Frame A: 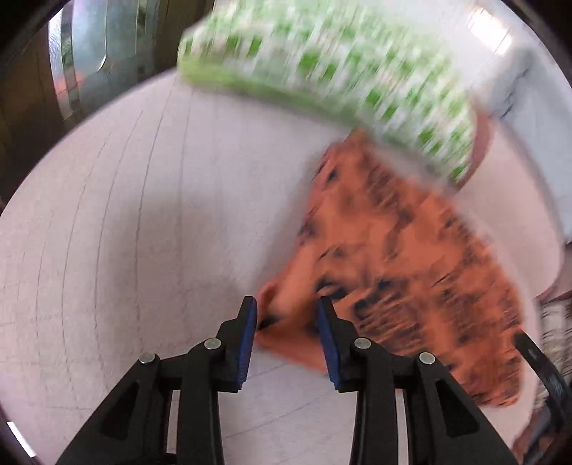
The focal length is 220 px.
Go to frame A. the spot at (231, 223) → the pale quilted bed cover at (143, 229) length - 6.8 cm.
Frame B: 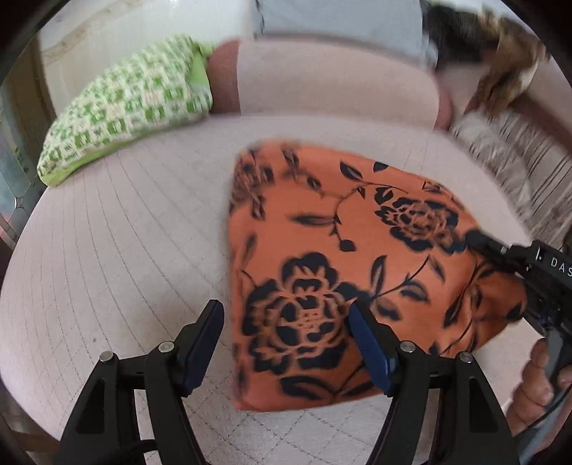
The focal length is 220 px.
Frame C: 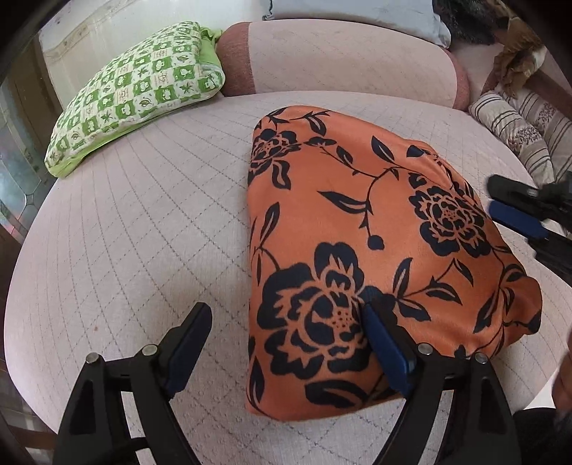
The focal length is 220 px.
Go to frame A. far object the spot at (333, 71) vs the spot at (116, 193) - The spot at (333, 71).
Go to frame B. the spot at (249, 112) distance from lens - 49.5 cm.
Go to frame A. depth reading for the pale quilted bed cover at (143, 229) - 13.6 cm.
